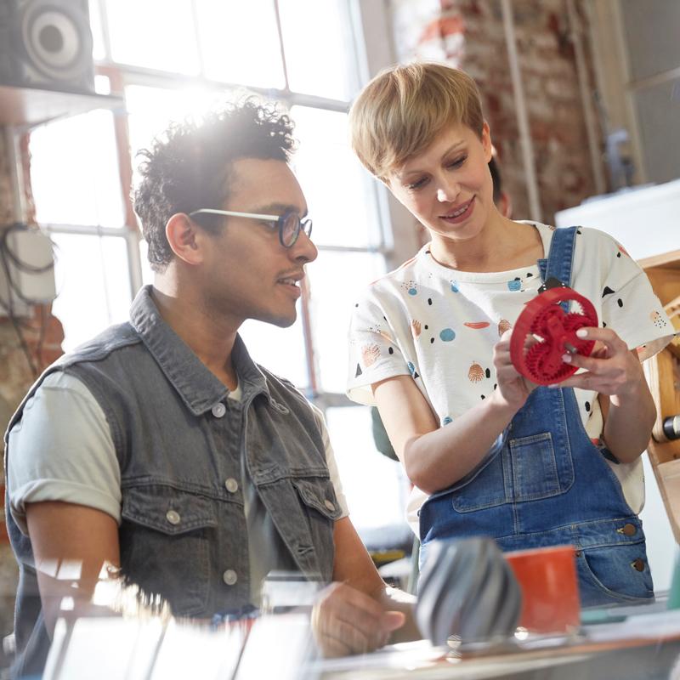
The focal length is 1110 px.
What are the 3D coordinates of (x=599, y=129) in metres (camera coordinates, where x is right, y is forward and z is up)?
(1.00, 4.29, 0.81)

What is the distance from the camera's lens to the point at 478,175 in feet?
4.94

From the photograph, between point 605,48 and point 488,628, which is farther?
point 605,48

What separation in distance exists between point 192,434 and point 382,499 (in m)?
2.16

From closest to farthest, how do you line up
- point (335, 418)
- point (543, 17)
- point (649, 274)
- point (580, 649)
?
point (580, 649), point (649, 274), point (335, 418), point (543, 17)

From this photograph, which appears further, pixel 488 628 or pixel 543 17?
pixel 543 17

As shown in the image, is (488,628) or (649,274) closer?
(488,628)

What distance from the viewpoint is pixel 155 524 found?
4.28ft

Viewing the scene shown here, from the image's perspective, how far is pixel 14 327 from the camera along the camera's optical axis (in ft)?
8.58

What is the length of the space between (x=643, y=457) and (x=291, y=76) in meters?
1.89

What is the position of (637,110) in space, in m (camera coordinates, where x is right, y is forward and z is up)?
(1.15, 4.30, 0.89)

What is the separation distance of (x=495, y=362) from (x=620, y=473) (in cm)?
35

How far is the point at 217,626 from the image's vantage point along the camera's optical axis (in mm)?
873

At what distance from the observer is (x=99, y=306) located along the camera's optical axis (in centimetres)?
290

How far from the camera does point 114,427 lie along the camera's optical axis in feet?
4.36

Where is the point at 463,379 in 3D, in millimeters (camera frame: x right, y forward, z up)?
(168, 1506, -54)

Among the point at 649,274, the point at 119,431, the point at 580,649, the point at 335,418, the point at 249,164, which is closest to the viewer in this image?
the point at 580,649

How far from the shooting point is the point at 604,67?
436cm

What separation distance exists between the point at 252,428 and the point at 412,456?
223 mm

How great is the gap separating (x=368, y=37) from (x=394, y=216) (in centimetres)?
64

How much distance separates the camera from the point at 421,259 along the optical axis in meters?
1.63

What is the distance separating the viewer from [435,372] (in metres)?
1.52

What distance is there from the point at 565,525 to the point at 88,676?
2.45 ft
